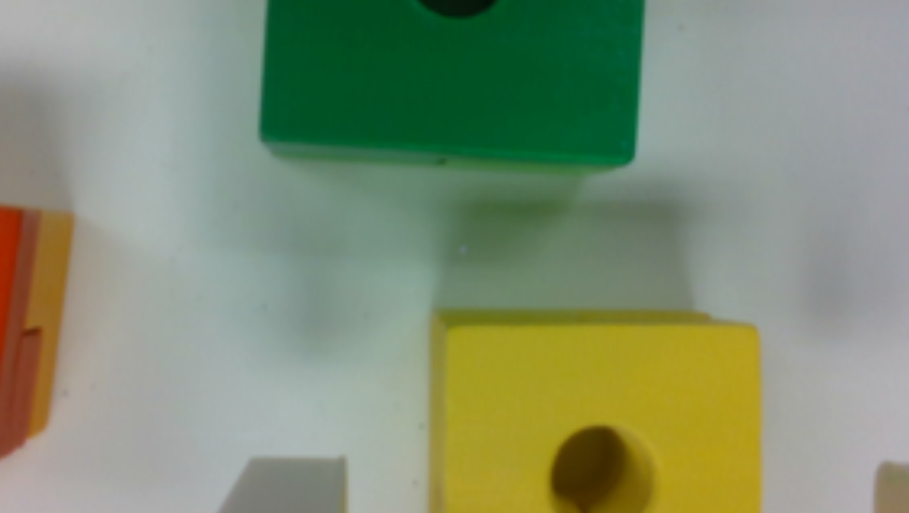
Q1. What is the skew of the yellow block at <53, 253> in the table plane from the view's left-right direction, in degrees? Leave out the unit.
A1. 83

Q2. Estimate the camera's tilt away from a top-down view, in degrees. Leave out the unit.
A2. 6

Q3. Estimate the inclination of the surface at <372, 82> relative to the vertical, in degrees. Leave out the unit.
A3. 88

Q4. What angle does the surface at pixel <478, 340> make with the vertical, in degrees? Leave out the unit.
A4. 86

